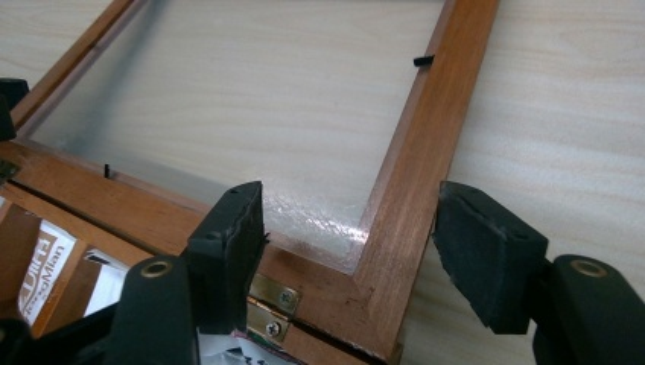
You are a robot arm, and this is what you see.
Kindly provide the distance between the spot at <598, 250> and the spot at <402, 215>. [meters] 0.08
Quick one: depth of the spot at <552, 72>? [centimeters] 15
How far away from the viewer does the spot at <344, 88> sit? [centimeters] 18
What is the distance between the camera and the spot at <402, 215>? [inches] 4
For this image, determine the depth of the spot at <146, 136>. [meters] 0.22
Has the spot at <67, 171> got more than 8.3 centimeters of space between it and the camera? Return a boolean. true
